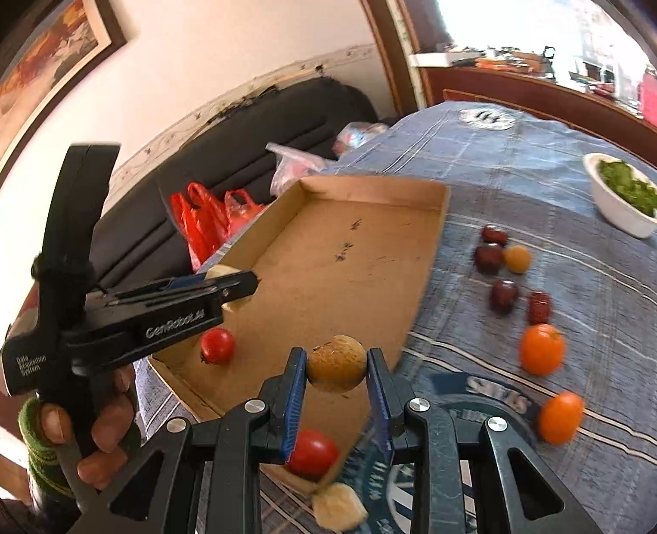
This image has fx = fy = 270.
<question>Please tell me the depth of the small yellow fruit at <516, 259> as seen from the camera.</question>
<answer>roughly 19 cm</answer>
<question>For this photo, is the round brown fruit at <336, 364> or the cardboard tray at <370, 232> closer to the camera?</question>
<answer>the round brown fruit</answer>
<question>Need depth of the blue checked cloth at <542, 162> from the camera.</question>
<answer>roughly 29 cm</answer>
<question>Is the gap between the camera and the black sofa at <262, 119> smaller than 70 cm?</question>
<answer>no</answer>
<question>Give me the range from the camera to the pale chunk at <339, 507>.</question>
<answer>roughly 10 cm</answer>
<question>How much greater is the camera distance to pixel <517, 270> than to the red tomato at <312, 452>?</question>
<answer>roughly 6 cm</answer>
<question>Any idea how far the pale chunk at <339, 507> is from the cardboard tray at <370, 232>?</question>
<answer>roughly 25 cm</answer>
